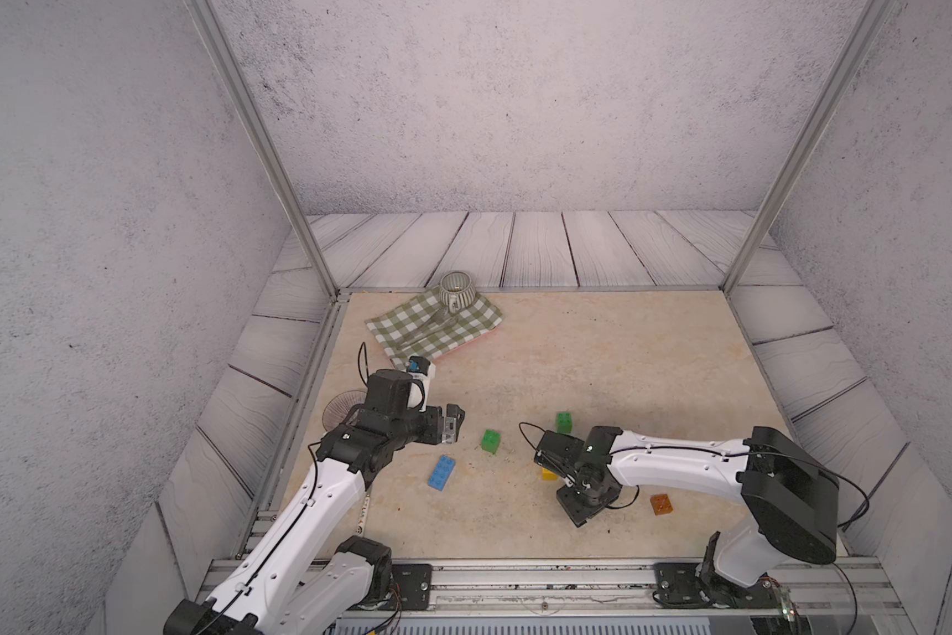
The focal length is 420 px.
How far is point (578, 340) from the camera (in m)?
1.121
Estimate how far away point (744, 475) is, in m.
0.467
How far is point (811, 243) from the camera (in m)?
0.933
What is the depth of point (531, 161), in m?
0.980
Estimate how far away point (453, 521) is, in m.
0.826
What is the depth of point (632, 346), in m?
1.104
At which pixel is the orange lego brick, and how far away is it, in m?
(660, 504), 0.827 m
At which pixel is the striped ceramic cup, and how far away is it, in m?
(457, 292), 1.131 m
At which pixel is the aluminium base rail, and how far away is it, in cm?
(834, 595), 74.2 cm
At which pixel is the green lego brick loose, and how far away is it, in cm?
(490, 439), 90.0 cm
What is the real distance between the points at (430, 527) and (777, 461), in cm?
62.2
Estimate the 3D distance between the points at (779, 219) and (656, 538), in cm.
81.3
